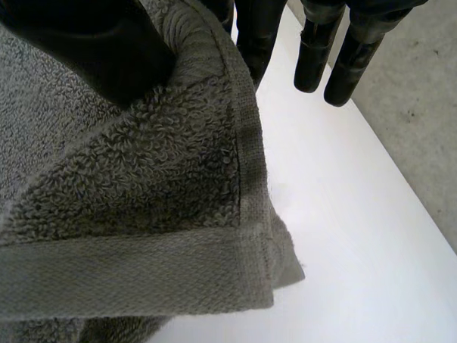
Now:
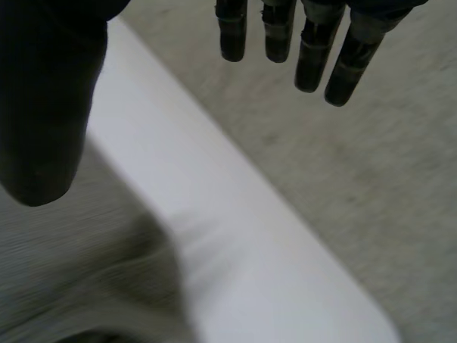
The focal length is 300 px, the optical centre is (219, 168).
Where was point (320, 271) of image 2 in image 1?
[439, 265]
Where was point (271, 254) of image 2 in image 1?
[392, 238]
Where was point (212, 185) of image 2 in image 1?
[342, 158]
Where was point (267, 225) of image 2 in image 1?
[390, 207]
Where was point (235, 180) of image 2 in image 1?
[363, 156]
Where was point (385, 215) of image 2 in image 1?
out of view
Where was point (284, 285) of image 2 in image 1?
[402, 271]
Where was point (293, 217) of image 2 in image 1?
[416, 203]
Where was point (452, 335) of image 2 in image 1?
out of view
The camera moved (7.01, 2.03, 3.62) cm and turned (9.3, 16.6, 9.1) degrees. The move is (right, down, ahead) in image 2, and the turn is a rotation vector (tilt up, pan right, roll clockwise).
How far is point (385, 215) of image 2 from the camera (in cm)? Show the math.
Match in image 1: out of view, so can't triangulate
Estimated depth ≈ 55.9 cm
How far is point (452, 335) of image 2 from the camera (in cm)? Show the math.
Match in image 1: out of view, so can't triangulate
Estimated depth ≈ 52.8 cm
